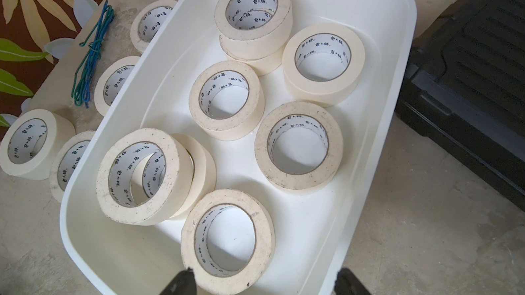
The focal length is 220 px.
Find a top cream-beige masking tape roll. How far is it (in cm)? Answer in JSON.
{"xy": [253, 9], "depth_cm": 37.6}
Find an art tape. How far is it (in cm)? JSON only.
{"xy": [295, 115], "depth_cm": 30.8}
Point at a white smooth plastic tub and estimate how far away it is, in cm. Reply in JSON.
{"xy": [128, 258], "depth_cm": 28.5}
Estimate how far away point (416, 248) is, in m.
0.270
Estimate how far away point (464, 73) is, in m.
0.244
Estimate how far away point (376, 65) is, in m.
0.334
